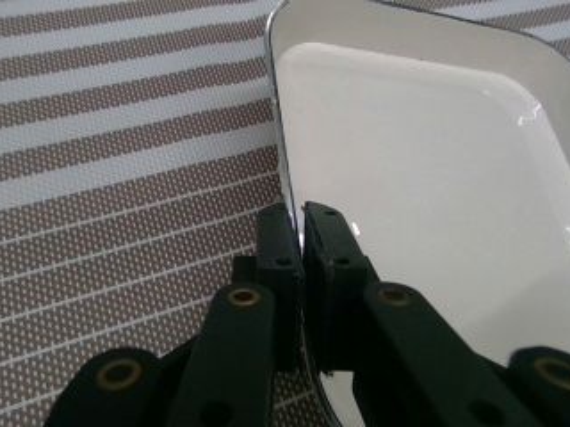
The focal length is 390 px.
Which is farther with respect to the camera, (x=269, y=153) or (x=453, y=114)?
(x=453, y=114)

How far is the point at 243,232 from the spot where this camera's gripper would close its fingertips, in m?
0.029

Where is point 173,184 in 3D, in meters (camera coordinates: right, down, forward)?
(-0.041, -0.011, 0.139)

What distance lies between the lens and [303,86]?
0.164 meters

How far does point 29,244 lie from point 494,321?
0.503ft

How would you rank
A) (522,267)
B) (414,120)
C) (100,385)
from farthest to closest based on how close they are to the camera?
(414,120) > (522,267) > (100,385)

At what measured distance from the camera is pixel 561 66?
0.591 ft

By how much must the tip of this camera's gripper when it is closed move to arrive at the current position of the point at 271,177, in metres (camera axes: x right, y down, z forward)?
(-0.007, -0.020, 0.034)

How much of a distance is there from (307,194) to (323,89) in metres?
0.055

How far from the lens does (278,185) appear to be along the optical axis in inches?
5.69

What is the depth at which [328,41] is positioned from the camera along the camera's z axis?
173mm

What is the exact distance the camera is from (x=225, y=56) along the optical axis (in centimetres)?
16.8

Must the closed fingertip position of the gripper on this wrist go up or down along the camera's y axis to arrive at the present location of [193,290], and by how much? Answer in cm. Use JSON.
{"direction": "down", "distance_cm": 1.9}

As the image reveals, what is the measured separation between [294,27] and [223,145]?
0.203ft

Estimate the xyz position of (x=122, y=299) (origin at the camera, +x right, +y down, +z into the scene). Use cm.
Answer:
(-5.2, 2.8, 11.9)

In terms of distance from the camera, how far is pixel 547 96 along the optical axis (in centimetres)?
18.6

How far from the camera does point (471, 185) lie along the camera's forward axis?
0.164 meters

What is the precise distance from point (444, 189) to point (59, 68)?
0.535 feet

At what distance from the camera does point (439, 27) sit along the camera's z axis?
0.174 m

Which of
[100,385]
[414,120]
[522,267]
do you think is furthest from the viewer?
[414,120]

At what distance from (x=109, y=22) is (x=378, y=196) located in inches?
5.45

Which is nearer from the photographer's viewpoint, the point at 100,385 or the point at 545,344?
the point at 100,385

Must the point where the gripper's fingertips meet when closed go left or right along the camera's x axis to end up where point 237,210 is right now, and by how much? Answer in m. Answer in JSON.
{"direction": "left", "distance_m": 0.019}

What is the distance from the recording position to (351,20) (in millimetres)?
168

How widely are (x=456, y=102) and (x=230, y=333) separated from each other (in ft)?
0.532

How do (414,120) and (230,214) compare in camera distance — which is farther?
(414,120)

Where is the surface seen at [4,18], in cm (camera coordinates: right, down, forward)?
(-12.0, -8.4, 15.4)
